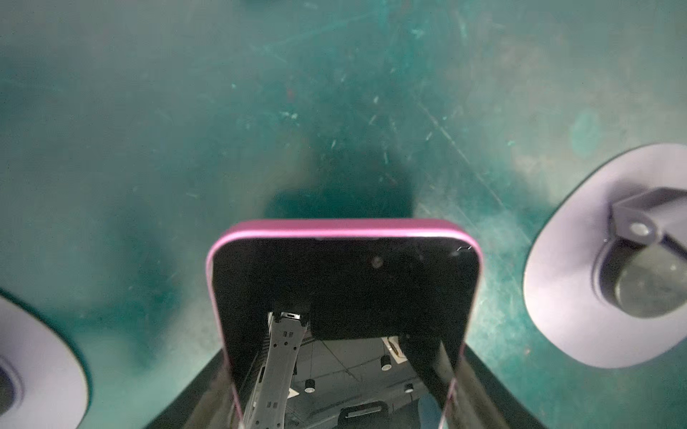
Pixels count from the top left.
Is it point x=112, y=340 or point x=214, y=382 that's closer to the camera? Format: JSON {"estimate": "point x=214, y=382"}
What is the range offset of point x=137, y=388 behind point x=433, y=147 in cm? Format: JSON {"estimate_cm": 2.0}
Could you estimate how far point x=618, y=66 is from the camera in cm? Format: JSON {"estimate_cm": 7.7}
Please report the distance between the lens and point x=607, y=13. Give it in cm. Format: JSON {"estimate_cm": 7.4}
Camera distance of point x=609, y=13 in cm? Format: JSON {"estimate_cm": 7.4}
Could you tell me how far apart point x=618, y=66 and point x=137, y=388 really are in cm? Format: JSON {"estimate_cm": 21.0}
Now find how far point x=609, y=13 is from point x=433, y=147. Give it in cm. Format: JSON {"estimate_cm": 6.4}
